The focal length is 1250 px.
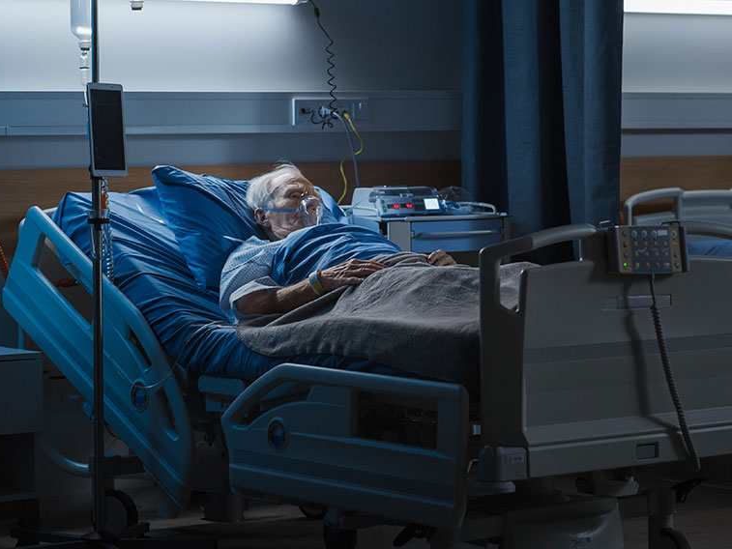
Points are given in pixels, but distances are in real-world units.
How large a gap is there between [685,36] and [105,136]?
322cm

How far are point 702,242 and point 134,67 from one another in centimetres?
227

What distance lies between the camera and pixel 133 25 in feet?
14.4

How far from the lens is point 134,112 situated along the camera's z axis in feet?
14.1

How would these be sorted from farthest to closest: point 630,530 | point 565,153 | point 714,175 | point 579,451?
point 714,175, point 565,153, point 630,530, point 579,451

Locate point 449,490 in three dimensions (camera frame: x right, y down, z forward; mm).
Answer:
(158, 410, 2369)

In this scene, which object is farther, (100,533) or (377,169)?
(377,169)

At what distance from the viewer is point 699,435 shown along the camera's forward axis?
2577mm

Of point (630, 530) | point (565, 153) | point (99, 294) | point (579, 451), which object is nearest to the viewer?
point (579, 451)

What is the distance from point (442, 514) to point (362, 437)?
0.29m

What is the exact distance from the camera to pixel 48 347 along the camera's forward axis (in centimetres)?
363

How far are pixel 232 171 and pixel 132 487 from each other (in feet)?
3.81

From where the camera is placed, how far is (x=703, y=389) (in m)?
2.62

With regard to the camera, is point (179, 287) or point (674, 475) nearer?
point (674, 475)

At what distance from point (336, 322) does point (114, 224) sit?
47.1 inches

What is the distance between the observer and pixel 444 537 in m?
2.47

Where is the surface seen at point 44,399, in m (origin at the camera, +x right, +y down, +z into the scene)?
(-1.03, 0.40, 4.04)

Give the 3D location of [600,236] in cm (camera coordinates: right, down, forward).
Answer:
(47, -8, 250)

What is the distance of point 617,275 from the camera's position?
2.52 meters

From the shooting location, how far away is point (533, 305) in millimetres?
2410

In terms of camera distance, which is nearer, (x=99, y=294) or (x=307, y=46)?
(x=99, y=294)

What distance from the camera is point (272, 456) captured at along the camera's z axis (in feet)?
9.04

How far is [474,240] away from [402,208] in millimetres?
291
